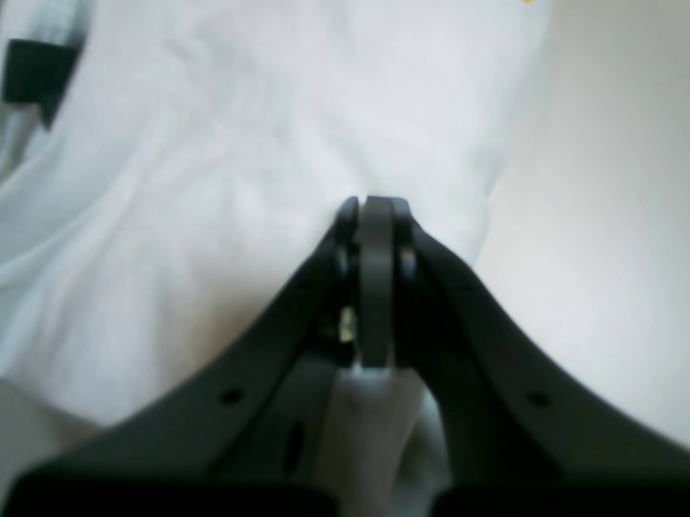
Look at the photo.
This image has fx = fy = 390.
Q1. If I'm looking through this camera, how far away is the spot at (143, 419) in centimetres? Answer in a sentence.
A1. The distance between the lens and the spot at (143, 419) is 5.6 cm.

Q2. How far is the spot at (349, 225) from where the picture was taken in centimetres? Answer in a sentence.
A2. Along the camera's viewing axis, the spot at (349, 225) is 10.8 cm out.

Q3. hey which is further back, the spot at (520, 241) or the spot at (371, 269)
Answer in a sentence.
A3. Comparing the spot at (371, 269) and the spot at (520, 241), the more distant object is the spot at (520, 241).

